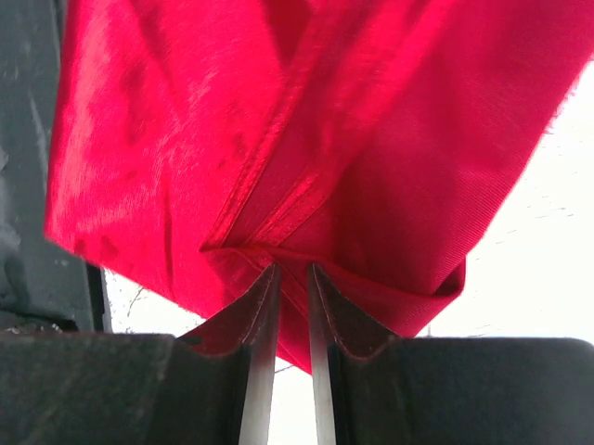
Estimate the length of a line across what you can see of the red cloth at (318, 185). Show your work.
Actual size: about 19.6 cm
Edge pixels: (49, 185), (512, 185)
Size in the image = 512 - 49 = 463 px
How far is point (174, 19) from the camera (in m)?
0.136
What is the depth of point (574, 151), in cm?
11.8
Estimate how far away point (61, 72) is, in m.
0.155
